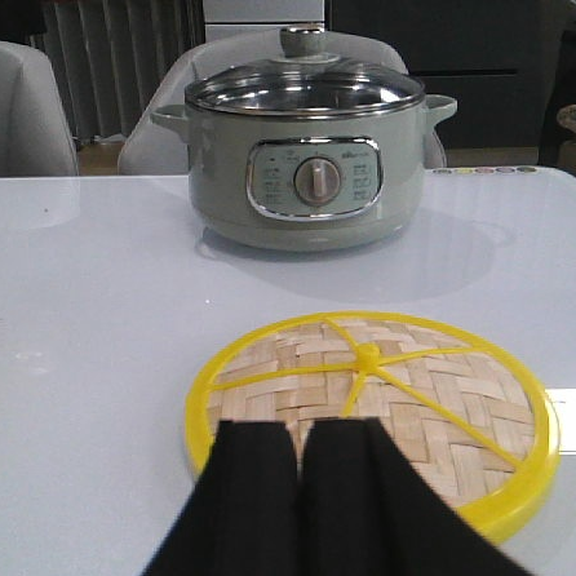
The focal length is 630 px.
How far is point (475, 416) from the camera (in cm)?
35.2
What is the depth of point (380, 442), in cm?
10.5
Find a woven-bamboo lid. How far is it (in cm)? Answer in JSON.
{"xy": [461, 407], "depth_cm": 35.7}
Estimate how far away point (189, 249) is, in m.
0.634
